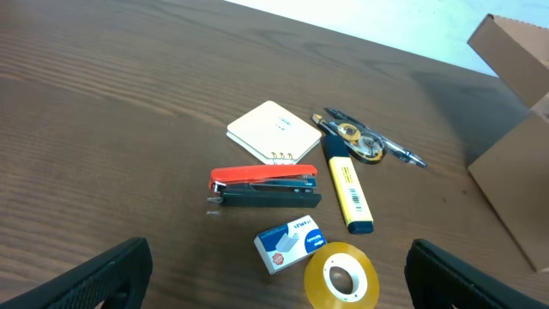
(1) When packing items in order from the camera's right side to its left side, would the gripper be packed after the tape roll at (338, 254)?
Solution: yes
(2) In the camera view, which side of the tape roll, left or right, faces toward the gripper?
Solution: left
